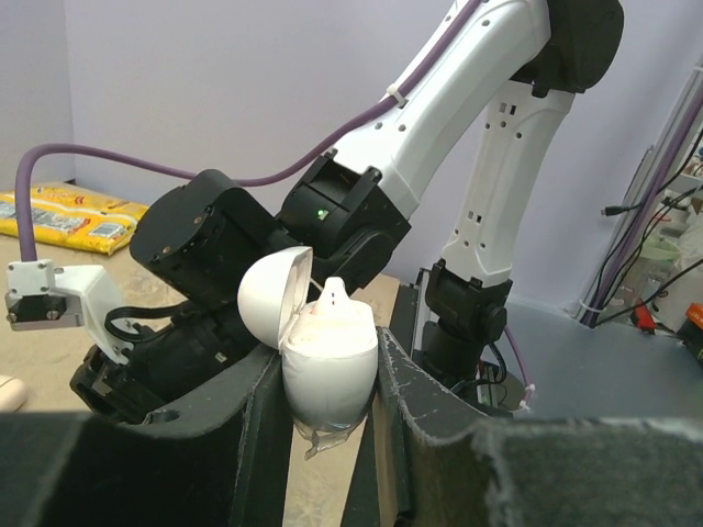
1. Which sits in front relative to the camera, the surface at (132,126) or the surface at (668,175)? Tell me briefly.
Should be the surface at (668,175).
2. Can you tell how far the surface at (269,348) is from the camera, in cm? Tell me briefly.
About 11.7 centimetres.
3. Which is closer: the surface at (332,461), the surface at (372,180)? Tell me briefly.
Pretty sure it's the surface at (372,180).
4. Judge whether the surface at (156,130) lies more than 100 centimetres away from the camera.
No.
5. Guess how far the surface at (658,73) is from the lens. (Unit: cm) Tell me briefly.
Roughly 61.3 centimetres from the viewpoint.
6. I want to know how far the surface at (372,180) is from the surface at (668,175). (Unit: cm) Tell me briefly.
Roughly 59.2 centimetres.
